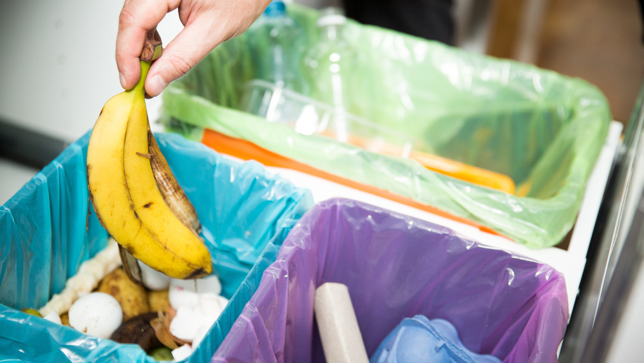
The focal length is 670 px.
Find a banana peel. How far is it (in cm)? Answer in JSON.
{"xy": [141, 188], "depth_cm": 58.4}
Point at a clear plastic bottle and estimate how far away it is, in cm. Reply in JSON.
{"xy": [331, 68], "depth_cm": 97.3}
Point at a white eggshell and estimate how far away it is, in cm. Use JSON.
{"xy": [96, 314], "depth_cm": 61.4}
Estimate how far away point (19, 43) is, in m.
0.706
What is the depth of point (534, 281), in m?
0.600
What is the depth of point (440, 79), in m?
0.930
